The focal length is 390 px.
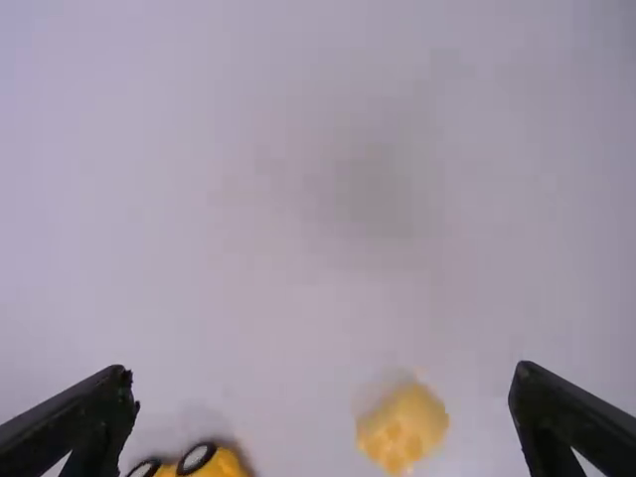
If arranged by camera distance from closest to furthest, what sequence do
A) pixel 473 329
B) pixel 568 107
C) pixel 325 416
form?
pixel 568 107
pixel 473 329
pixel 325 416

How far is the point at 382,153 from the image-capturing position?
0.208 m

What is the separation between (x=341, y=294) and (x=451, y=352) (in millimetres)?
70

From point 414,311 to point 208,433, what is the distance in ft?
0.526

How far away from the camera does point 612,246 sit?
0.645ft

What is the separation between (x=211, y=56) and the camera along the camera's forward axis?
0.215 metres

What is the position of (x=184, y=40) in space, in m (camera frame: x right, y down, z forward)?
(-0.076, -0.114, 0.216)

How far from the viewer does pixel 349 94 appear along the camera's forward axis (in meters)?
0.206

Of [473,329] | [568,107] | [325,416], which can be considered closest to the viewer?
[568,107]

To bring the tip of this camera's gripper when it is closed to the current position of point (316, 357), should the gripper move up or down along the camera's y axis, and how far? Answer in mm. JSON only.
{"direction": "down", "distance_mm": 34}

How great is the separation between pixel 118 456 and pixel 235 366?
16.0 centimetres

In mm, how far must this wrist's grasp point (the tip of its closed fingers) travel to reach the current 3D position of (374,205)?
135

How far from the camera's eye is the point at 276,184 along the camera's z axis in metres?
0.221

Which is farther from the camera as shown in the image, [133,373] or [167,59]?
[133,373]

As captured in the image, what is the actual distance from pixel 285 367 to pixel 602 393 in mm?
177

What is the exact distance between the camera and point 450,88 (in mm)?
197

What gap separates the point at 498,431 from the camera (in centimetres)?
22.3

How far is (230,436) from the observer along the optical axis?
25.5cm

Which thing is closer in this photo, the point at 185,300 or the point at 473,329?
the point at 473,329

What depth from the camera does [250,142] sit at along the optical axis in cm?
22.0

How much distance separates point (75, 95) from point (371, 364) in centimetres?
24.0

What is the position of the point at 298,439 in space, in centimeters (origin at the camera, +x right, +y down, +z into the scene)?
(-1.3, 12.5, 24.7)

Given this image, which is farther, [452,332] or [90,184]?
[90,184]

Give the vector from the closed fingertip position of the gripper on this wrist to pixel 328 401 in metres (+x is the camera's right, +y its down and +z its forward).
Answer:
(0.005, 0.063, 0.144)

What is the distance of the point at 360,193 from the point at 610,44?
0.136m

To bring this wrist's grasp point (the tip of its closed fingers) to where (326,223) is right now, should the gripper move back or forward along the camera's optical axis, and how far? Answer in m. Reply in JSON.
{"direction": "forward", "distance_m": 0.125}

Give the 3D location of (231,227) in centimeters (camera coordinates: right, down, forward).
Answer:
(-5.2, -0.9, 23.0)
